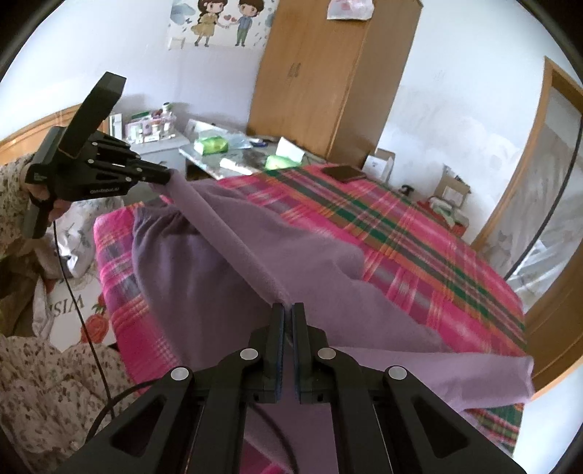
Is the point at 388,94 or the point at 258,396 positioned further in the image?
the point at 388,94

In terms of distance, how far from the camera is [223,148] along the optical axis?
88.4cm

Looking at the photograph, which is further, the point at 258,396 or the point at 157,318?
the point at 157,318

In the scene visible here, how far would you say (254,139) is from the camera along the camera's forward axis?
104.3 centimetres

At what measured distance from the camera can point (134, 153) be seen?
0.210 metres

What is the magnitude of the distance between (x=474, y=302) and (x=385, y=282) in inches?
9.26

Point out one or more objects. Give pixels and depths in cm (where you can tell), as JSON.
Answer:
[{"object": "bed", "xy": [418, 233], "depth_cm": 47.1}, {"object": "tall wooden wardrobe", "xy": [328, 80], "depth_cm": 95.0}, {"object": "cartoon couple sticker", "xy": [222, 22]}]

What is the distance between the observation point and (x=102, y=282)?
205mm

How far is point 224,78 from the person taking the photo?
3.897 feet

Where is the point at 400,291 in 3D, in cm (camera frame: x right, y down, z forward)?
(16.9, 6.3, 30.9)

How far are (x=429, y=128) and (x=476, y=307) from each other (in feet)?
4.369

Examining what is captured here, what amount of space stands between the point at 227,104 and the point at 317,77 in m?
0.727

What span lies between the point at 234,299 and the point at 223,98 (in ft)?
5.345

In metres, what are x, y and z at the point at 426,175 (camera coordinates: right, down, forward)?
(0.920, -0.507, 1.259)

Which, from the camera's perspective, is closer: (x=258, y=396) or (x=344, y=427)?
(x=344, y=427)

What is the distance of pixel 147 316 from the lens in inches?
7.67

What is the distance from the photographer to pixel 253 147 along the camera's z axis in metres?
1.019

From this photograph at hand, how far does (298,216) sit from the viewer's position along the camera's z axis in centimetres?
39.6
